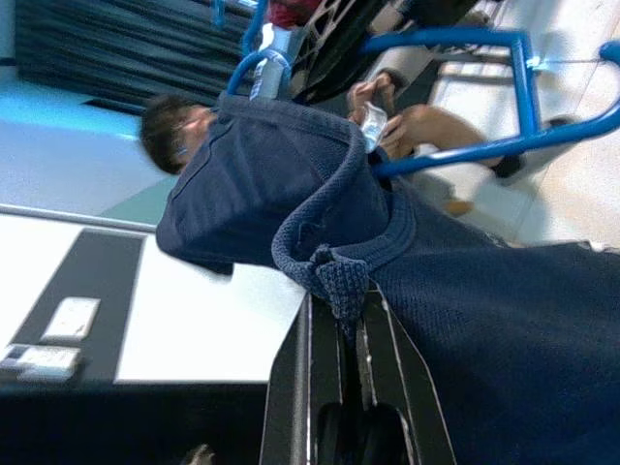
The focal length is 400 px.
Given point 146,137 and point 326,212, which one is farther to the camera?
point 146,137

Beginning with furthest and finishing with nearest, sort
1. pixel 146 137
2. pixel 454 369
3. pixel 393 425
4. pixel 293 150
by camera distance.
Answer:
pixel 146 137 > pixel 293 150 > pixel 454 369 > pixel 393 425

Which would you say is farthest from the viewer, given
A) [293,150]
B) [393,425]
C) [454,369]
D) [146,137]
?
[146,137]

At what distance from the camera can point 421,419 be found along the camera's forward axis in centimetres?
6.5

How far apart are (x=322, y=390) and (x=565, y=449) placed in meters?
0.089

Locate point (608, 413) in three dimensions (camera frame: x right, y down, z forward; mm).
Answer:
(86, 53, 111)

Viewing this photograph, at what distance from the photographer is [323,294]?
86mm

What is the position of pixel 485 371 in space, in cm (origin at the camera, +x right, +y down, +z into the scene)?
(4.7, 3.8, 10.3)

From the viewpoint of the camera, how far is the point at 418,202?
0.493 ft

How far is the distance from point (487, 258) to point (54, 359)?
99.8 cm

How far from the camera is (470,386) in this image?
0.102 meters

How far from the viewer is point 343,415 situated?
6.8 cm

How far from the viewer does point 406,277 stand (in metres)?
0.112

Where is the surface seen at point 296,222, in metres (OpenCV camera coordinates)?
(-0.003, -0.002, 0.109)

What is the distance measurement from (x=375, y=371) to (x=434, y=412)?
0.039 ft

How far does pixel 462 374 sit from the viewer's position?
101 millimetres

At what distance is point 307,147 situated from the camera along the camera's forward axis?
14.0 cm

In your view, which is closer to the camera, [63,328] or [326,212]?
[326,212]

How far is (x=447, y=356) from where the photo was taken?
0.101m

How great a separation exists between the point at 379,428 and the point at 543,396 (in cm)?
6.7

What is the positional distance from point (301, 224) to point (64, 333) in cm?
103.8

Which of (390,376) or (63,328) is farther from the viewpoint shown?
(63,328)

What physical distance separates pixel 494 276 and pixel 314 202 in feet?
0.236
